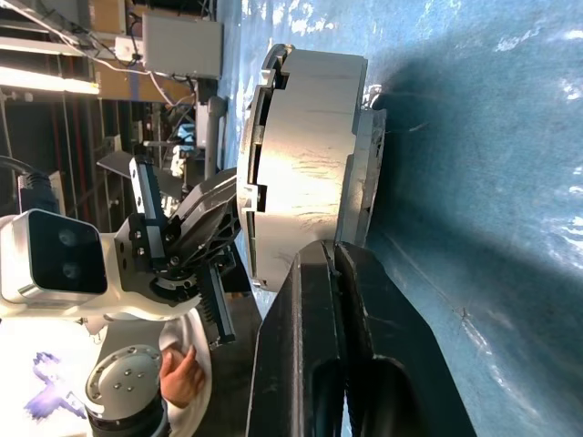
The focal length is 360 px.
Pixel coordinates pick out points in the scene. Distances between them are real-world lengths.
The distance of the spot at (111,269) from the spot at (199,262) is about 0.048 m.
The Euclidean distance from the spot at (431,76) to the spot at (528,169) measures 0.049 m.
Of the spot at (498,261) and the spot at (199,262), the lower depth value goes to the spot at (498,261).
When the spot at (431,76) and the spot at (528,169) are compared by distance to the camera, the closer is the spot at (528,169).
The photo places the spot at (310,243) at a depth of 0.096 m.
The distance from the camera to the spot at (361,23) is 0.165 m.
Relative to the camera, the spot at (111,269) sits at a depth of 0.193 m.
